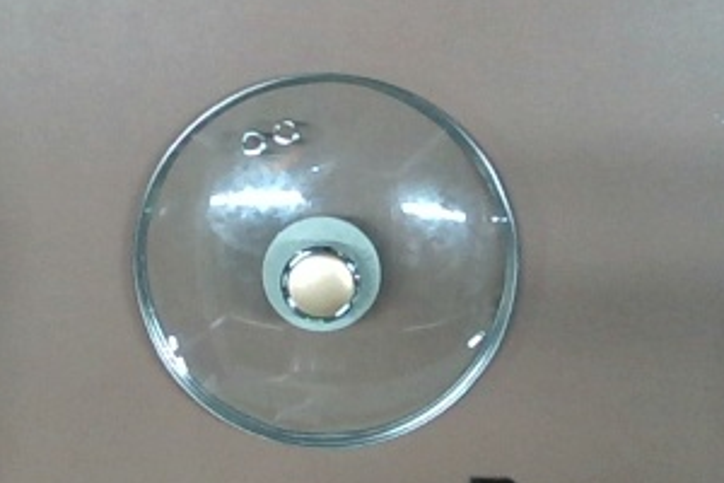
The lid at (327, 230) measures 24.1 cm across.
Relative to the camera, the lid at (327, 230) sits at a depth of 55.4 cm.
